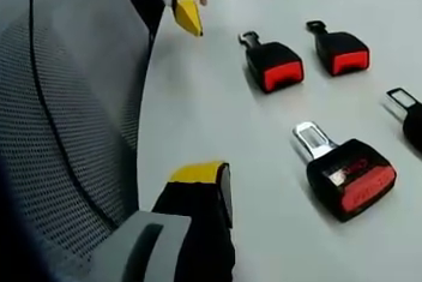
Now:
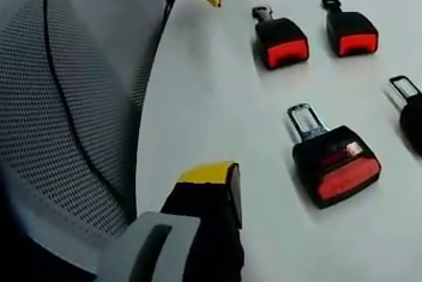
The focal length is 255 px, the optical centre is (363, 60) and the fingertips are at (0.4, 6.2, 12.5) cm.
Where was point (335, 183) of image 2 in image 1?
[356, 194]
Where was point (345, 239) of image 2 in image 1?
[366, 250]
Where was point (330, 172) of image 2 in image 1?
[349, 184]
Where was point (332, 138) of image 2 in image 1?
[344, 151]
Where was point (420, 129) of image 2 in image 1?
out of view
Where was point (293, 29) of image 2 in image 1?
[285, 52]
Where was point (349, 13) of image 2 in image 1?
[336, 34]
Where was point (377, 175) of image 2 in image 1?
[393, 182]
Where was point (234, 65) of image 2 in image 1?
[227, 91]
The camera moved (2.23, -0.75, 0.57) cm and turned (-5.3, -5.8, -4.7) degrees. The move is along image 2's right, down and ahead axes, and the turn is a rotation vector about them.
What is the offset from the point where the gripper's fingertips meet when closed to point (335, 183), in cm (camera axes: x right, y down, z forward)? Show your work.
Match in image 1: (356, 194)
Lens distortion: noticeable, but triangulation still works here
Without the rotation = (356, 194) rotated by (5.3, 5.8, 4.7) degrees = (372, 165)
Parallax in x = 372 − 335 = 37 px
Pixels from centre = 372 − 363 = 9 px
Depth = (focal length × move right − pixels from centre × move ahead) ÷ parallax = (255 × 2.23 − 9 × 0.57) ÷ 37 = (568.65 − 5.13) ÷ 37 = 563.52 ÷ 37 = 15.2 cm
Right of the camera ≈ -1.8 cm
Down from the camera ≈ 8.1 cm
Offset = (right, down, depth) − fingertips = (-1.8, 8.1, 15.2) − (0.4, 6.2, 12.5) = (-2.2, 1.9, 2.7) cm
If I closed now, would that point be between the fingertips? no
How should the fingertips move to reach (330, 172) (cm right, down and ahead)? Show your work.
Match in image 1: (349, 184)
Lens distortion: noticeable, but triangulation still works here
Without the rotation = (349, 184) rotated by (5.3, 5.8, 4.7) degrees = (366, 155)
Parallax in x = 366 − 330 = 36 px
Pixels from centre = 366 − 363 = 3 px
Depth = (focal length × move right − pixels from centre × move ahead) ÷ parallax = (255 × 2.23 − 3 × 0.57) ÷ 36 = (568.65 − 1.71) ÷ 36 = 566.94 ÷ 36 = 15.7 cm
Right of the camera ≈ -2.2 cm
Down from the camera ≈ 7.5 cm
Offset = (right, down, depth) − fingertips = (-2.2, 7.5, 15.7) − (0.4, 6.2, 12.5) = (-2.6, 1.3, 3.2) cm
If I closed now, would that point be between the fingertips? no
